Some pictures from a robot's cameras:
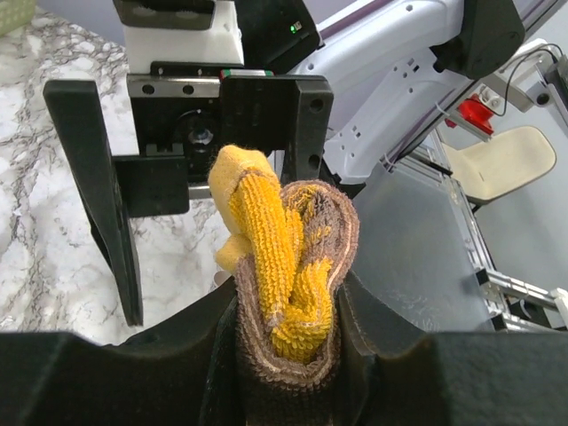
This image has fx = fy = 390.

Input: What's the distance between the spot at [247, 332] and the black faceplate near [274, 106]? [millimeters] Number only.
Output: 151
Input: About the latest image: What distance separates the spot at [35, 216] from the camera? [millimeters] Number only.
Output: 442
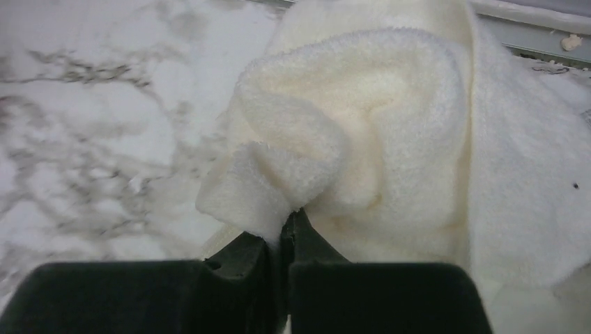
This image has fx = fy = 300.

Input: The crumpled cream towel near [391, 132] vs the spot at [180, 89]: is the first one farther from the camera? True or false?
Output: False
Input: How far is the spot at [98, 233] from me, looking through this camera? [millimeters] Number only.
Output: 209
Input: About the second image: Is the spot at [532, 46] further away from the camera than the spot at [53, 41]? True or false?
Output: False
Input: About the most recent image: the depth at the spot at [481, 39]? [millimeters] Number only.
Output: 159
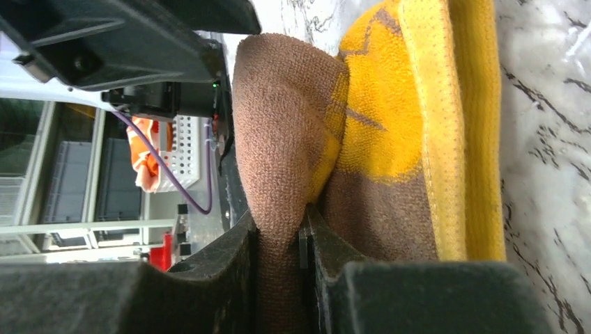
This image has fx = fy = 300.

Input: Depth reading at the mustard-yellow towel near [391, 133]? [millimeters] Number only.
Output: 107
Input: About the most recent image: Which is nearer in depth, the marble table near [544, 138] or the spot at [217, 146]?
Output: marble table near [544, 138]
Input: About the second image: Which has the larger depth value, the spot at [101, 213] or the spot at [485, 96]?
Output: spot at [101, 213]
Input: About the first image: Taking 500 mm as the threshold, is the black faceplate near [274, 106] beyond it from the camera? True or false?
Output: False
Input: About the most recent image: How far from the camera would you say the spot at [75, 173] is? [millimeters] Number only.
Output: 1964
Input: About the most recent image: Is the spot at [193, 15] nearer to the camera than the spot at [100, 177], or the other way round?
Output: spot at [193, 15]
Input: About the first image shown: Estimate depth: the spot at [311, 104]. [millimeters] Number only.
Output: 213
